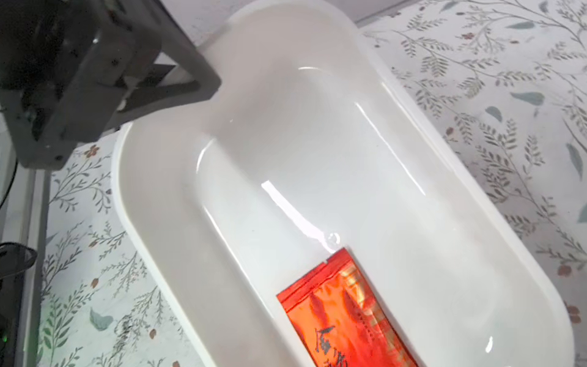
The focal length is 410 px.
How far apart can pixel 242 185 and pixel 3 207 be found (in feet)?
1.127

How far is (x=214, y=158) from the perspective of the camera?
298 mm

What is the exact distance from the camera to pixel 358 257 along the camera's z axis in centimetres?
26.3

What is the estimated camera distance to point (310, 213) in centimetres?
27.9

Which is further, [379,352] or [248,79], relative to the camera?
[248,79]

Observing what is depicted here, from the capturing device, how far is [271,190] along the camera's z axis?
11.36 inches

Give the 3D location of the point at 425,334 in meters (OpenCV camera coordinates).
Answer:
(0.080, 0.085, 0.245)

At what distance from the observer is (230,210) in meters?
0.296

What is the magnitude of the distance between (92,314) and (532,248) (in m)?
0.365

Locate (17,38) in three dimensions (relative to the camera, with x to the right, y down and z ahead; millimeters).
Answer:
(-100, -49, 153)

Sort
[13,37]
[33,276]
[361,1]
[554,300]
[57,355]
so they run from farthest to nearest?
[361,1] > [33,276] > [57,355] > [554,300] > [13,37]

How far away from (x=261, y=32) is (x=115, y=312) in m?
0.256

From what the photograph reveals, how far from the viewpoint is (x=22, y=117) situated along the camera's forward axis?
168 millimetres

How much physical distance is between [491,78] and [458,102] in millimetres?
48

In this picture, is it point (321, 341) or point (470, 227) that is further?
point (321, 341)

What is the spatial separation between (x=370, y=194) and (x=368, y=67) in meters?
0.077

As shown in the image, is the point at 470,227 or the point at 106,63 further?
the point at 470,227

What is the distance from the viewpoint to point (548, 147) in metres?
0.357

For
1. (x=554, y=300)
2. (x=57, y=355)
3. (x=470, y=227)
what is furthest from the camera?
(x=57, y=355)

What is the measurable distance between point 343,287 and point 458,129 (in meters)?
0.220

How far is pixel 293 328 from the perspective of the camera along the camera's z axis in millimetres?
272

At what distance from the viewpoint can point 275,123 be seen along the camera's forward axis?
288 mm

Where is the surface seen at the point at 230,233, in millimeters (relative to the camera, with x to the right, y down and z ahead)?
(-44, 33, 294)
